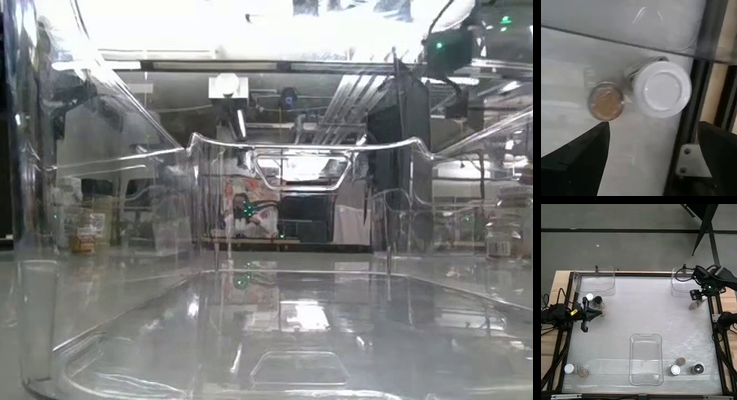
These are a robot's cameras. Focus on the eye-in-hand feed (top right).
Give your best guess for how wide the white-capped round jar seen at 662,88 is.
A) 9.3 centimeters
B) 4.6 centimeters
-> B)
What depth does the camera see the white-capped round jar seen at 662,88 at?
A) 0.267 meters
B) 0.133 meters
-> B)
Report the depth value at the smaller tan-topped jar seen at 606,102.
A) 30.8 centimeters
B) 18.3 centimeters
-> B)
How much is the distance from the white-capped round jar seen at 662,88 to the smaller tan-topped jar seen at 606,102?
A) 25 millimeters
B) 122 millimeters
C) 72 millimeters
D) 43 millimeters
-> C)
